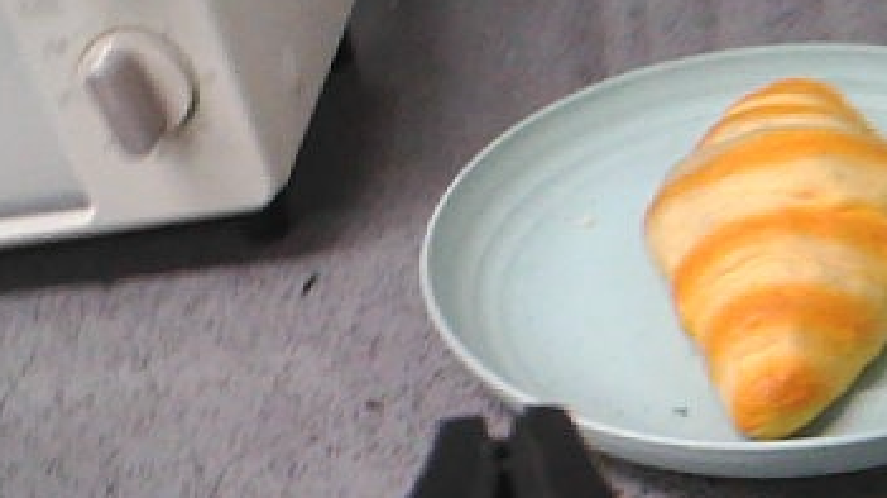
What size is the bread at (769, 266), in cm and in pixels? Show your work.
Actual size ≈ 7.5 cm
Edges: (697, 345), (886, 141)
Size in the image = √((886 - 697)² + (345 - 141)²) = 278 px
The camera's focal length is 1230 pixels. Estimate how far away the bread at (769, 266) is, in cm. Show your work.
Distance from the camera = focal length × actual size / size in the image = 1230 × 7.5 / 278 = 33.2 cm
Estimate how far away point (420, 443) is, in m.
0.334
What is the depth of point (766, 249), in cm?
31.5
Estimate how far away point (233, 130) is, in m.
0.393
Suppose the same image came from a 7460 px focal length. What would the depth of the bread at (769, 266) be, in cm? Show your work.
Distance from the camera = focal length × actual size / size in the image = 7460 × 7.5 / 278 = 201.3 cm
